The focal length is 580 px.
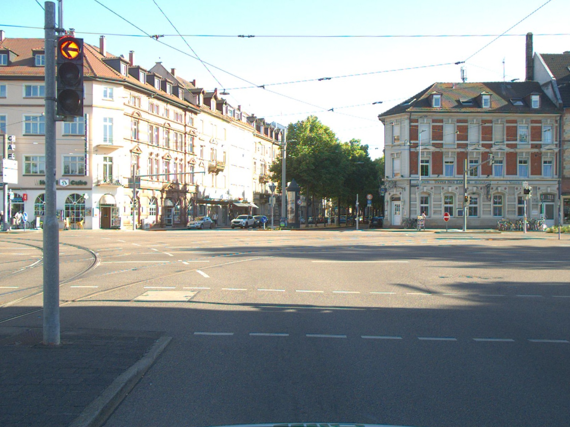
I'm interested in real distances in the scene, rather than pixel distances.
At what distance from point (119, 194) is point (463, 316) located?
177 ft

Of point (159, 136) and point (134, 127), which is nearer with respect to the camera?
point (134, 127)

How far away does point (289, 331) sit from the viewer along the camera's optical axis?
7147mm

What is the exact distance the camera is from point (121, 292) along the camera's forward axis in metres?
10.0

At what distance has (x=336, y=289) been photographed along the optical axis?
1113 centimetres

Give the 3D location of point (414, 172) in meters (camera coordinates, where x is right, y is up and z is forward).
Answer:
(12.99, 3.91, 57.79)

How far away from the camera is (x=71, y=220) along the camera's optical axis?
5749cm

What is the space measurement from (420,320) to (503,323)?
1.13 m

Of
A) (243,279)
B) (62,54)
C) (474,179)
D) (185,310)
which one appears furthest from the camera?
(474,179)

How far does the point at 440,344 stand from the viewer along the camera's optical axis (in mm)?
6680

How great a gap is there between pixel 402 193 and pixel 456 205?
216 inches

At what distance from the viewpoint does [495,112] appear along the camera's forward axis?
188 ft

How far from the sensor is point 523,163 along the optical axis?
58155mm

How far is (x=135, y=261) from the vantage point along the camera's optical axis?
53.2 ft

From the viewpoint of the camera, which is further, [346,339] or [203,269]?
[203,269]

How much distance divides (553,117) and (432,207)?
15.0 meters

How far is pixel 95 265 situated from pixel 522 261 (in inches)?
483

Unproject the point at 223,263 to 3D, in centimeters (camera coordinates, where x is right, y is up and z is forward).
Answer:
(-167, -129, 1558)

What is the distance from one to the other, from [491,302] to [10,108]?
189 ft

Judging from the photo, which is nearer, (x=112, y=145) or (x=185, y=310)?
(x=185, y=310)

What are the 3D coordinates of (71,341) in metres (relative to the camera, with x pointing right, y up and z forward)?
(-2.33, -1.33, 6.28)

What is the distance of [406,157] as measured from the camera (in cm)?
5779

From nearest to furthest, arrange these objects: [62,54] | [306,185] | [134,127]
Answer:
[62,54], [134,127], [306,185]
